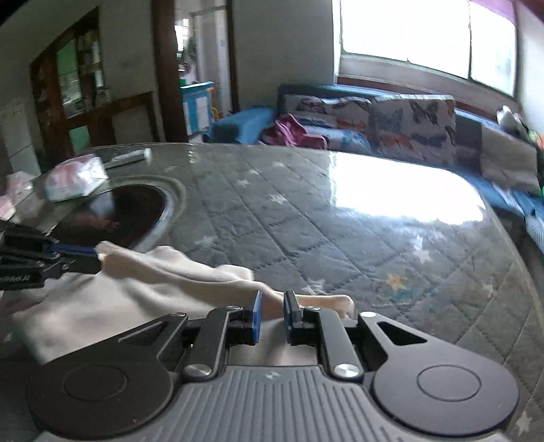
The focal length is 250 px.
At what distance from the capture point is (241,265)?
0.241 m

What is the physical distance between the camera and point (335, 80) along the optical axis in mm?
1674

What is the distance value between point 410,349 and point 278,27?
2.155 m

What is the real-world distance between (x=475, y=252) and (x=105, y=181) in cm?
65.1

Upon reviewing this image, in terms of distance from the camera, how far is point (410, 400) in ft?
0.126

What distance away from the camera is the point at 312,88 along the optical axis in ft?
5.296

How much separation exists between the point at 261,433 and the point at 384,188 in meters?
0.382

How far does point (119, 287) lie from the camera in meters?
0.189

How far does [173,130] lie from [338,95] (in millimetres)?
1678

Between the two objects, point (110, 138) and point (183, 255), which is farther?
point (110, 138)

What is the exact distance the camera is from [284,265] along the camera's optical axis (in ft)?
0.786

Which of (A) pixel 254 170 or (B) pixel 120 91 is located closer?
(A) pixel 254 170

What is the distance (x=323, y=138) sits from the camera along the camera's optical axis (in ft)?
4.363

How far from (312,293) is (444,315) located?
0.406 ft

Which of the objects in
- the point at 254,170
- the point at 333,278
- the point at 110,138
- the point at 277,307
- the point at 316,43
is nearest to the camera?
the point at 277,307

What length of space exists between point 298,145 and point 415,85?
1610 millimetres

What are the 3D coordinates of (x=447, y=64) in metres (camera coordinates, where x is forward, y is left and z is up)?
(1.653, -1.797, 1.739)

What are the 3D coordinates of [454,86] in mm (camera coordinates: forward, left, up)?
(1664, -1793, 1455)

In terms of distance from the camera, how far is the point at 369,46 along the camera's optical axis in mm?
1876

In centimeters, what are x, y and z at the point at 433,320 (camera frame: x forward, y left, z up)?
(17.4, -13.8, -7.3)

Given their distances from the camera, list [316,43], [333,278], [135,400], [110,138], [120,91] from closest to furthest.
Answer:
[135,400] < [333,278] < [316,43] < [120,91] < [110,138]

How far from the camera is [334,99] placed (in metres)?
1.551
